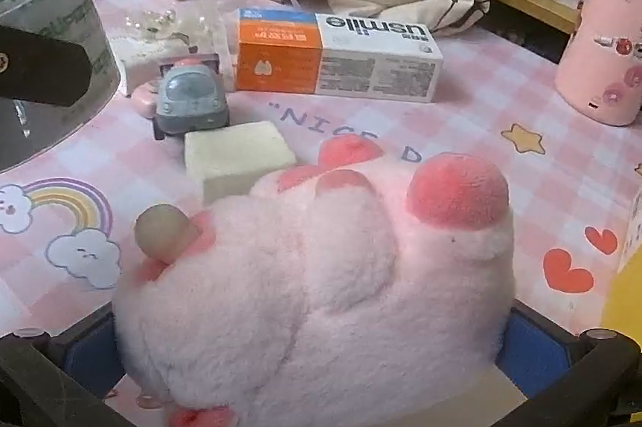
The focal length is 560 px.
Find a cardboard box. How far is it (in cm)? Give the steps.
Position in the image: (295, 52)
Opposite edges: (238, 48), (442, 61)
Span in pixels = √((442 − 238)² + (61 − 48)²) = 204 px
Real span ≈ 14.5 cm
Distance from the camera = focal length × real span / span in pixels = 560 × 14.5 / 204 = 39.8 cm
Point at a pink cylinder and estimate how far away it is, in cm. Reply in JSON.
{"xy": [630, 15], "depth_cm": 37.6}
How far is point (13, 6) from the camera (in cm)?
13.9
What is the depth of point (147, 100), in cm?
34.5
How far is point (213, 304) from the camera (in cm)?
10.0
